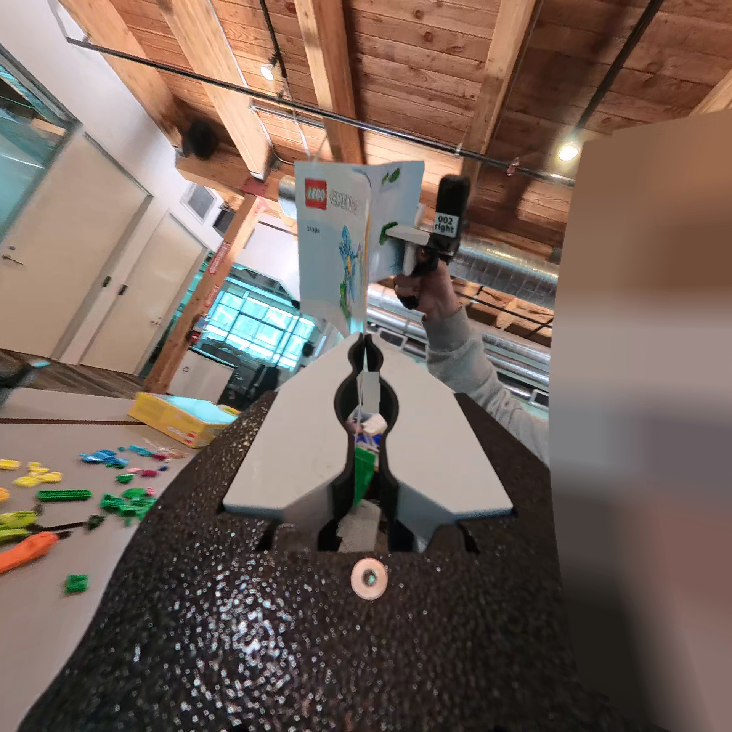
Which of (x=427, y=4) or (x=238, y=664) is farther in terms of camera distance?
(x=427, y=4)

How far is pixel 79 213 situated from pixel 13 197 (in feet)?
1.694

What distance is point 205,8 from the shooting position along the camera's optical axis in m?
2.491

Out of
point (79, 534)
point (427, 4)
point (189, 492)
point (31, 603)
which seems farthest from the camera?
point (427, 4)

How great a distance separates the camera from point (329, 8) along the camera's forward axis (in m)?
2.024

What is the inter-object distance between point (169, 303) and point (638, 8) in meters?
5.768

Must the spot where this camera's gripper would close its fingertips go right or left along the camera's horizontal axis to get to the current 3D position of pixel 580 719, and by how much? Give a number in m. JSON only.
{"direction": "right", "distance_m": 0.026}

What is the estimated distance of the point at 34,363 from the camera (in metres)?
0.502

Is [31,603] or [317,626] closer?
[317,626]

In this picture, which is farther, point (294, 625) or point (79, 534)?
point (79, 534)

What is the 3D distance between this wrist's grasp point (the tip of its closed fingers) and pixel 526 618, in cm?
12.1

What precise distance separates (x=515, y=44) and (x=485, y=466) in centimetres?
253.3

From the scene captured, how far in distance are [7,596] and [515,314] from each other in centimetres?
492.5

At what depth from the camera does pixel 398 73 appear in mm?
2403

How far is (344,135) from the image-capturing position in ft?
9.248

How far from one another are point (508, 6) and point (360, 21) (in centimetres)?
116.9

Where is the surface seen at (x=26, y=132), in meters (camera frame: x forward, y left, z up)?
(2.838, 3.141, 2.162)

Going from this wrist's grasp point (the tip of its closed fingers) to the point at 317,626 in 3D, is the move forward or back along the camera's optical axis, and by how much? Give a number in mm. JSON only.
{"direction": "back", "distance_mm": 108}

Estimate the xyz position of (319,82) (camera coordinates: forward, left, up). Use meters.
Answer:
(2.341, 0.353, 2.158)

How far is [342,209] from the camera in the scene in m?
0.191

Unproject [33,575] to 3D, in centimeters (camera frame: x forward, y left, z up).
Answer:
(25.1, 27.2, -17.2)

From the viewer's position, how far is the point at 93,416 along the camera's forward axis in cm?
63.0

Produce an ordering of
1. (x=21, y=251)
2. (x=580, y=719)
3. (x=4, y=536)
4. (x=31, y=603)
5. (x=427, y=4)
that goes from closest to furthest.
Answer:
(x=580, y=719), (x=31, y=603), (x=4, y=536), (x=427, y=4), (x=21, y=251)

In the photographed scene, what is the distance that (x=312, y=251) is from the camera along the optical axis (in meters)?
0.226

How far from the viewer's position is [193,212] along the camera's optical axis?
466.8 cm

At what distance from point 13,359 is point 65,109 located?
8.173 feet

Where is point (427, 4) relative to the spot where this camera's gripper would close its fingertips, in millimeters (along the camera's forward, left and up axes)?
(1798, -393, 2281)
